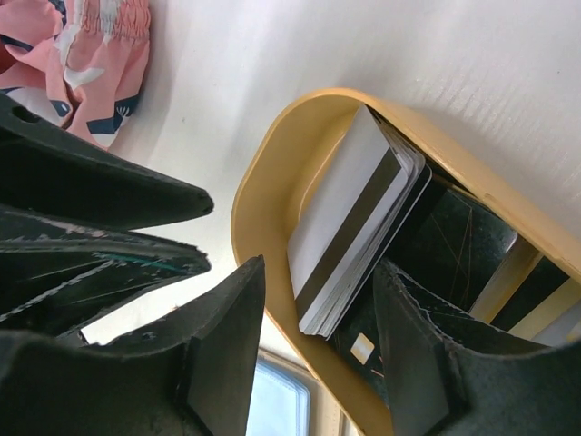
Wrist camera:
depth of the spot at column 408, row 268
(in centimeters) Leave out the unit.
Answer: 13.9
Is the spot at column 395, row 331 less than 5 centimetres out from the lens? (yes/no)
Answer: No.
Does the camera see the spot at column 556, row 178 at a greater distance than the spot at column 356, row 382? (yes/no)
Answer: No.
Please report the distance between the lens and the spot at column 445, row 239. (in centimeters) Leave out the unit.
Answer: 12.9
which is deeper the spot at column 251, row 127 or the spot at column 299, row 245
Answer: spot at column 251, row 127
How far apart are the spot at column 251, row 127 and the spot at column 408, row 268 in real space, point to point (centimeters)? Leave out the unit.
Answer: 13.3
